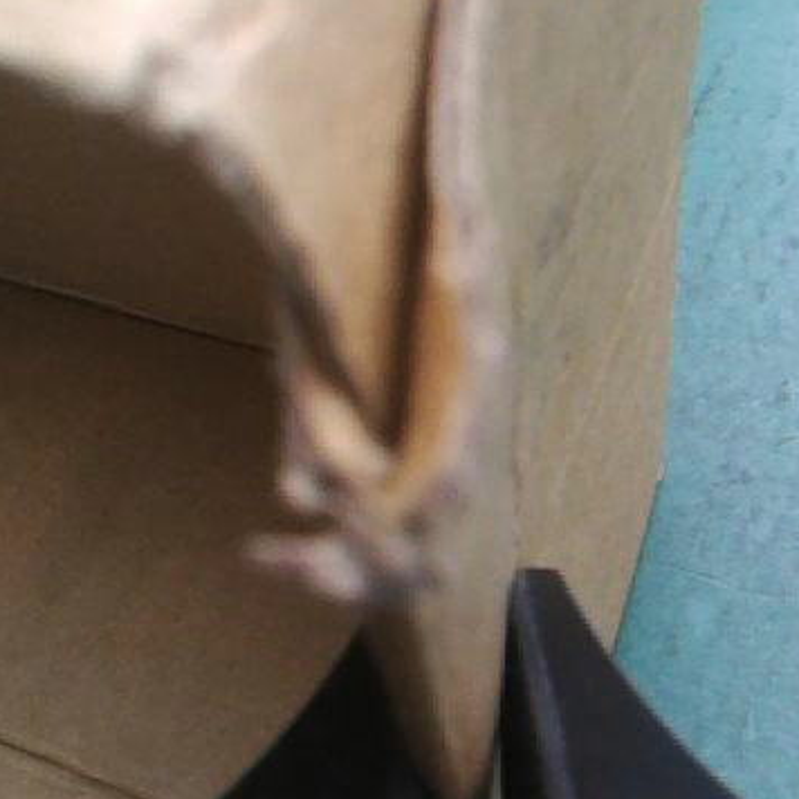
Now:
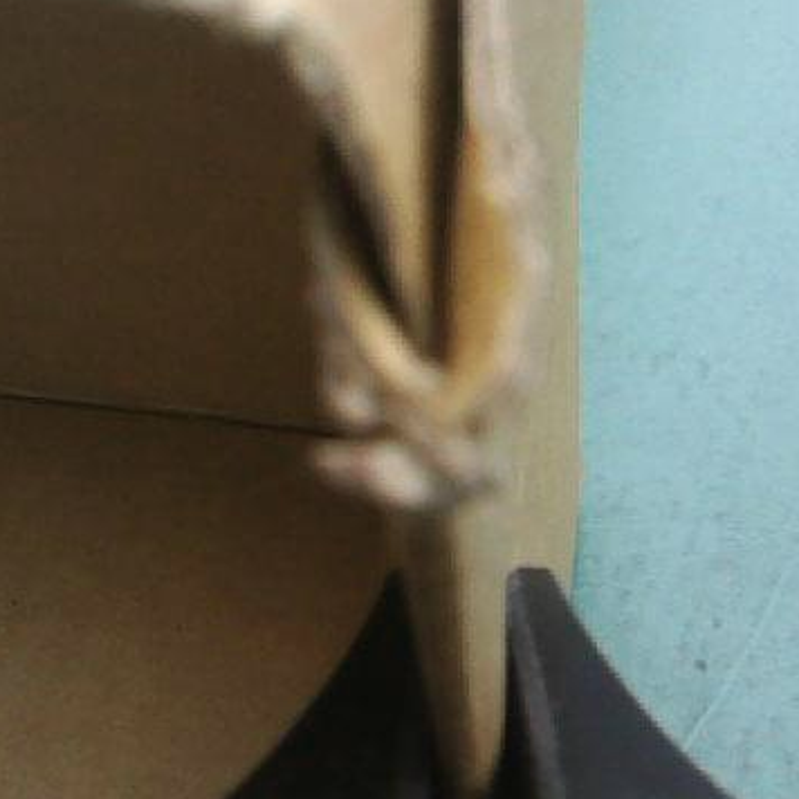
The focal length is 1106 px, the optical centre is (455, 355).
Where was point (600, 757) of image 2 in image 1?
on the gripper
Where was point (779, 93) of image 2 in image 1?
out of view
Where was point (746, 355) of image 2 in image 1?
out of view
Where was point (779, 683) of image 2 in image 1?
out of view
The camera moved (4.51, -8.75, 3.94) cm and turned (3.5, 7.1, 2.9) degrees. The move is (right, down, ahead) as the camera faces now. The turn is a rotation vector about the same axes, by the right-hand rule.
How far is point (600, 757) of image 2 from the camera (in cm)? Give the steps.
In image 1: it moves with the camera, so can't triangulate
Depth ≈ 8.2 cm
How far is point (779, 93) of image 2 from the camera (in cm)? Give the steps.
In image 1: out of view, so can't triangulate
Depth ≈ 31.3 cm
